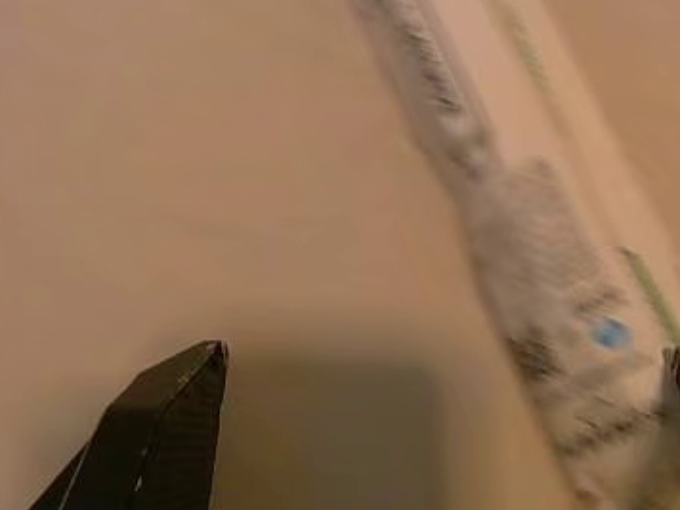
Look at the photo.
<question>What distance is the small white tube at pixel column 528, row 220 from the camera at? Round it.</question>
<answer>Roughly 5 inches</answer>
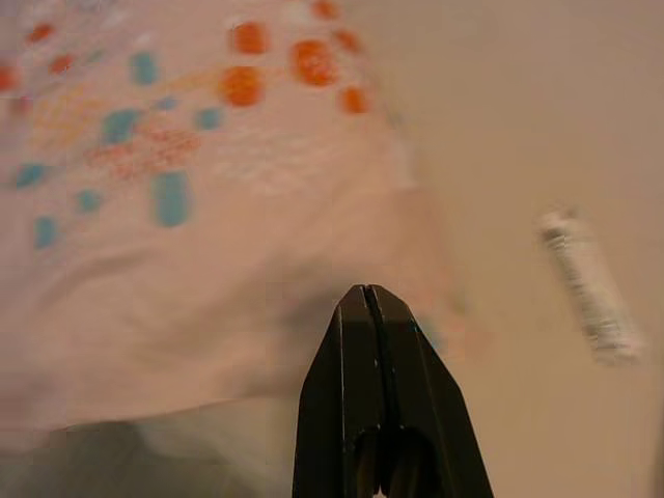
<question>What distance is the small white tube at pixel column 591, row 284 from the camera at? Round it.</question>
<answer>Roughly 15 inches</answer>
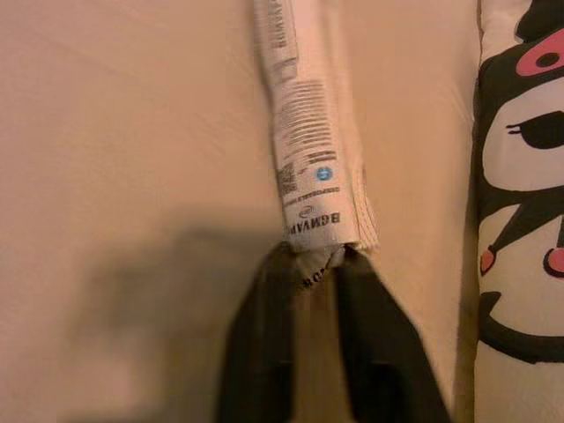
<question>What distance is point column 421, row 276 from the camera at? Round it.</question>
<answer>Roughly 5 inches</answer>
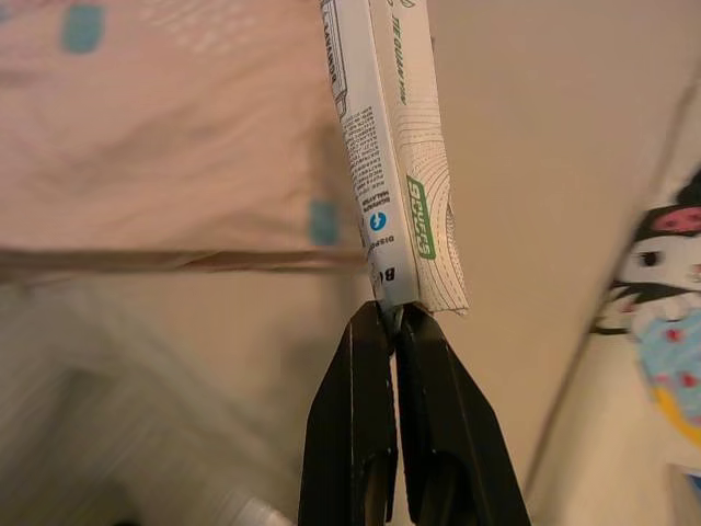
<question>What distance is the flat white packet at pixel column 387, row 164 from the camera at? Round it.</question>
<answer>Roughly 4 inches</answer>
